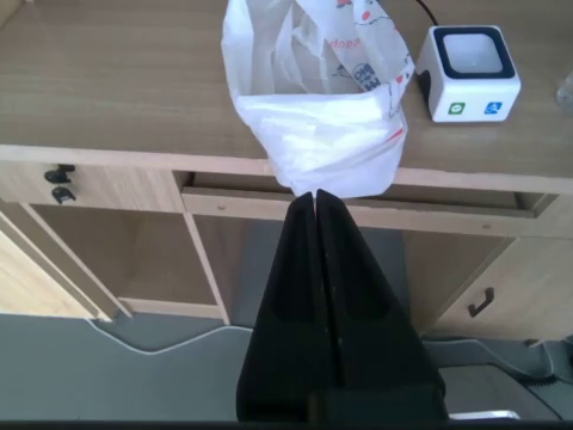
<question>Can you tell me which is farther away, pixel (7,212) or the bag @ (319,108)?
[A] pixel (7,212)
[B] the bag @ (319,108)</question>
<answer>[A]</answer>
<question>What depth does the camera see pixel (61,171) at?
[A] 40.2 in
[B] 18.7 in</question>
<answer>[B]</answer>
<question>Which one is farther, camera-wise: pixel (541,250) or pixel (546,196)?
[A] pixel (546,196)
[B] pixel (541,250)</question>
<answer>[B]</answer>
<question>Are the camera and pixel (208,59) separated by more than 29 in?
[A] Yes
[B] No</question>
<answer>[B]</answer>
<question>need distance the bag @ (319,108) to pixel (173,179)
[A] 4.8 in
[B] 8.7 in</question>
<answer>[B]</answer>
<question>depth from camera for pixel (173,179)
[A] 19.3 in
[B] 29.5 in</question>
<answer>[A]</answer>
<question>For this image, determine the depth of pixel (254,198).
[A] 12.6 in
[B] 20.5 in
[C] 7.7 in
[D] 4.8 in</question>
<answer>[B]</answer>
